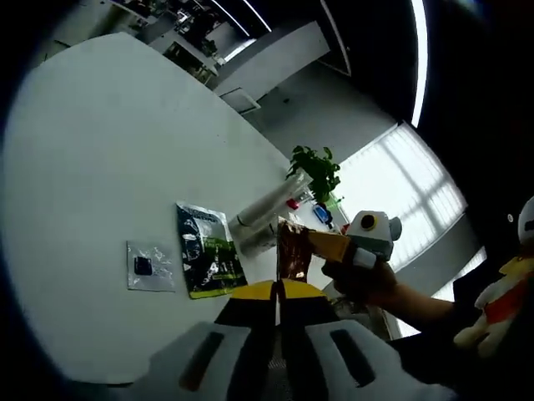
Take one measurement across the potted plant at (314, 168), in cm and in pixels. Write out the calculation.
Actual size ≈ 36.7 cm
Endpoints: (292, 151), (336, 185)
Apparent size = √((336 − 292)² + (185 − 151)²) = 56 px
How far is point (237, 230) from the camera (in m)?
0.345
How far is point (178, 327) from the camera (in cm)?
14.5
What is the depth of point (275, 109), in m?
3.205
